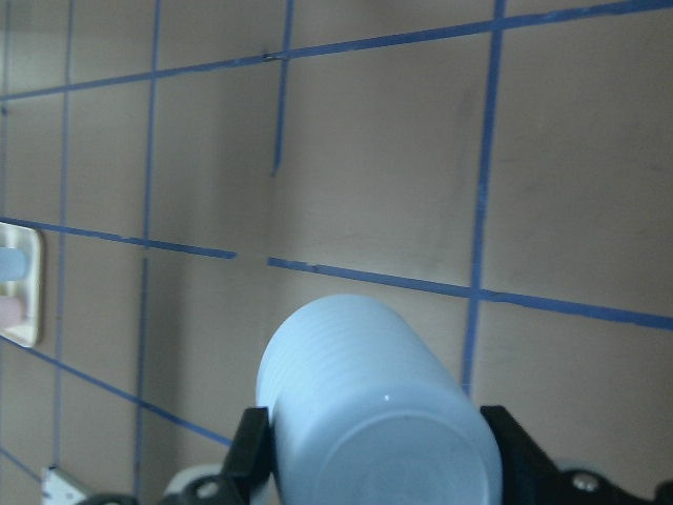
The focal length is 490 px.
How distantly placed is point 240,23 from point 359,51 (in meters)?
0.19

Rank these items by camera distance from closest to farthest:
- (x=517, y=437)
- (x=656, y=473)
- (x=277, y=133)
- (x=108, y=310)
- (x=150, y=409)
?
(x=517, y=437)
(x=656, y=473)
(x=277, y=133)
(x=150, y=409)
(x=108, y=310)

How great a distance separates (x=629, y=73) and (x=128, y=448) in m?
0.79

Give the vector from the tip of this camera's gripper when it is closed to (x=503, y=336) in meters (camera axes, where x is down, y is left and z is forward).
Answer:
(0.016, -0.132, 0.268)

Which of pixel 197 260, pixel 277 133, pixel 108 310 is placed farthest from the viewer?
pixel 108 310

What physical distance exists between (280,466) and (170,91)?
657 mm

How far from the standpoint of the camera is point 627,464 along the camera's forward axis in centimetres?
37.6

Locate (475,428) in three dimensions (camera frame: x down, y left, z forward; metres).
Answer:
(0.044, -0.034, 0.121)

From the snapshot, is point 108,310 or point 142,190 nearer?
point 142,190

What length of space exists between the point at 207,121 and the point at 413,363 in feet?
1.89

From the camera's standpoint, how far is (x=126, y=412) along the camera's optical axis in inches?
29.29

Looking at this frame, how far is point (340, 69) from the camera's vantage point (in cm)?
52.1

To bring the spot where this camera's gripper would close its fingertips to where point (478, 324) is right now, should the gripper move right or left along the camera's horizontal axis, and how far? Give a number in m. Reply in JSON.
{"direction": "right", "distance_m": 0.114}

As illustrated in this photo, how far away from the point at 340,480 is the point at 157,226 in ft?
2.11

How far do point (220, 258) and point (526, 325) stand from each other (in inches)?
14.95

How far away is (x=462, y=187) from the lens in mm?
448

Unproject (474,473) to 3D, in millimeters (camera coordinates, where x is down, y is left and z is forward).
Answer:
(55, -34, 121)

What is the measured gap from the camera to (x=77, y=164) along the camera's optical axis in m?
0.82

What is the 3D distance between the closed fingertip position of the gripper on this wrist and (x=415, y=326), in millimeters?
322

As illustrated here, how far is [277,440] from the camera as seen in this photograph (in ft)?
0.43

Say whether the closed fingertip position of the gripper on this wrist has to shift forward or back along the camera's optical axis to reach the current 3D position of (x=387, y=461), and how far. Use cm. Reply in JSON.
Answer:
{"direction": "back", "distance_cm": 4.2}

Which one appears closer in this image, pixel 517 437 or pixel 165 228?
pixel 517 437

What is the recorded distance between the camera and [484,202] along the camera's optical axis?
17.20 inches

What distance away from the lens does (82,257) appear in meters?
0.81

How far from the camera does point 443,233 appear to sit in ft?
1.50

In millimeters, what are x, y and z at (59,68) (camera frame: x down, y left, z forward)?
(-320, 487, 849)

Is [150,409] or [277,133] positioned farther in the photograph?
[150,409]
